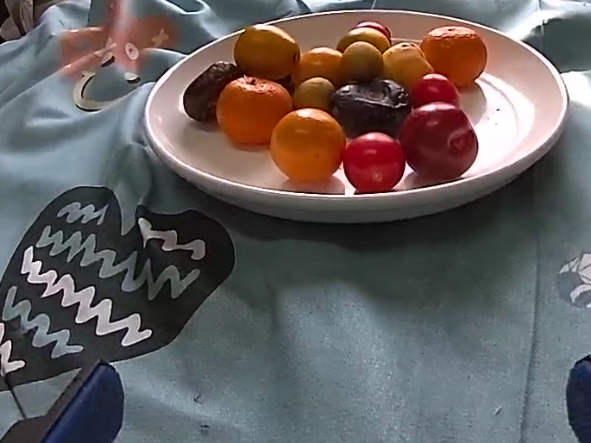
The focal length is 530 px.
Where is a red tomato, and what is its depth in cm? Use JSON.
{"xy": [372, 159], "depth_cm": 24.8}
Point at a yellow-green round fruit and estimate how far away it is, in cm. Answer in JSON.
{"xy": [362, 62], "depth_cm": 31.6}
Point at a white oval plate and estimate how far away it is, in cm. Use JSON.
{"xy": [516, 105], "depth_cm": 32.4}
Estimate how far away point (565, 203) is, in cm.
24.8
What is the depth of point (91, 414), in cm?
9.3
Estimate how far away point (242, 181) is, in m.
0.279
